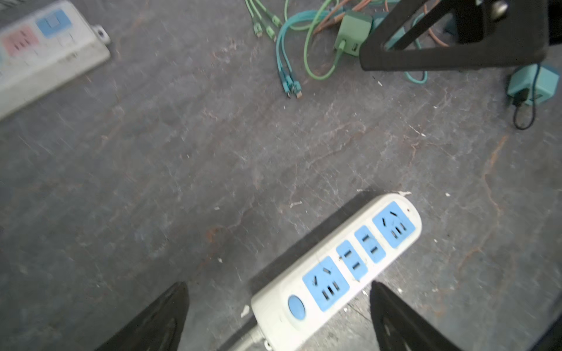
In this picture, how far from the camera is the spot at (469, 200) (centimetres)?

About 24.3 cm.

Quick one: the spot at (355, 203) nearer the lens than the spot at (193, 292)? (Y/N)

N

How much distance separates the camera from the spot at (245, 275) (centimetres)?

Maybe 21.0 cm.

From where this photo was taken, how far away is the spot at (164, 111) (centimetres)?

About 25.7 cm.

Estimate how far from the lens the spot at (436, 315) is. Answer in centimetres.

It's 20.8 cm away.

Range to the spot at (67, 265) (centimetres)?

Depth: 20.5 cm.

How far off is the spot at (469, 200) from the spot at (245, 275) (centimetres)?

approx 28.3 cm

